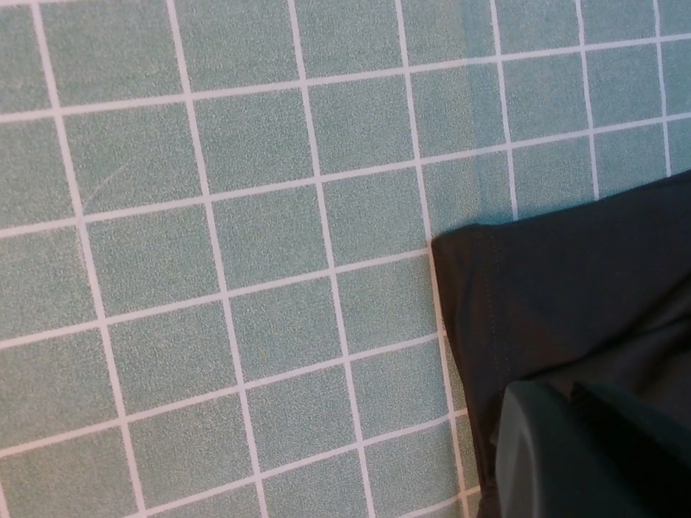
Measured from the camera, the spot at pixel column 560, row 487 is 8.7 cm away.
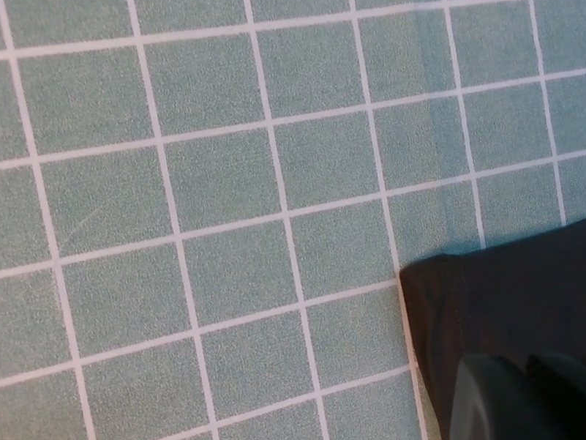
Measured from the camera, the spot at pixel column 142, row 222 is 26.0 cm away.
